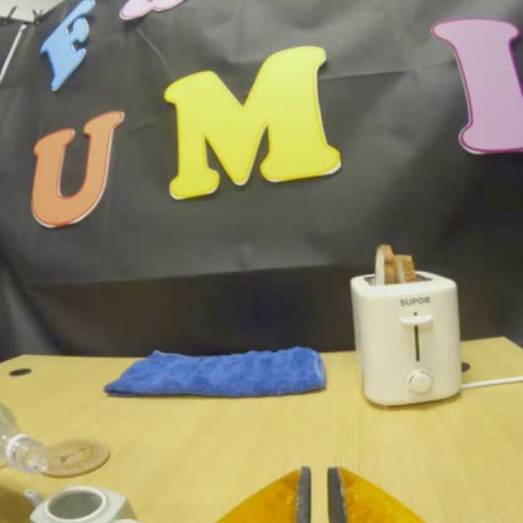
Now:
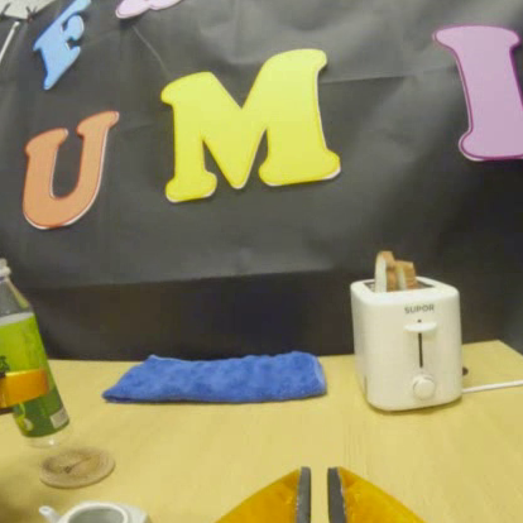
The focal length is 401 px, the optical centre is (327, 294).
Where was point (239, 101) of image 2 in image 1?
[240, 99]
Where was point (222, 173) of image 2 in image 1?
[225, 170]
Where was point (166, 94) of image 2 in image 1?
[169, 93]
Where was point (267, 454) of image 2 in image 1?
[263, 448]
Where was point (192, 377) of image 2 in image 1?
[193, 371]
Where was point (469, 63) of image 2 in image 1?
[468, 57]
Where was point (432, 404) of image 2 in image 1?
[429, 399]
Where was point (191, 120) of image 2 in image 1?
[193, 118]
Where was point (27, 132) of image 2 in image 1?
[35, 132]
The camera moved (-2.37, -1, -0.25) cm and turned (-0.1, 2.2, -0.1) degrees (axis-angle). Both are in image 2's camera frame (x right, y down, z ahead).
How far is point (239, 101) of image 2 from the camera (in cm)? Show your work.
Match in image 1: (240, 99)
Lens distortion: too large to triangulate
Depth by eye: about 69.8 cm
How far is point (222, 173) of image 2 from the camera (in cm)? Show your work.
Match in image 1: (225, 170)
Lens distortion: too large to triangulate
Depth by eye: about 72.2 cm
